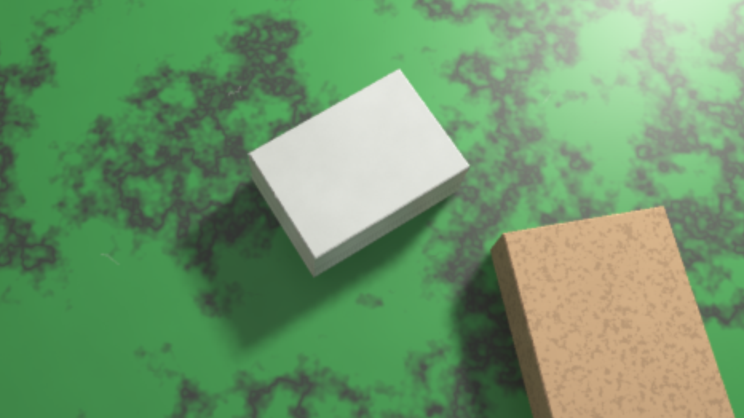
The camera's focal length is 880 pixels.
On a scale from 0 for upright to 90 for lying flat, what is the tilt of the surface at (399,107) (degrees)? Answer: 90°
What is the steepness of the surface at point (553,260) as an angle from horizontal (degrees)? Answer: 0°
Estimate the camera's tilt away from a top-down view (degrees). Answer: 18°
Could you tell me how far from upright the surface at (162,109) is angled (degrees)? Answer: 90°
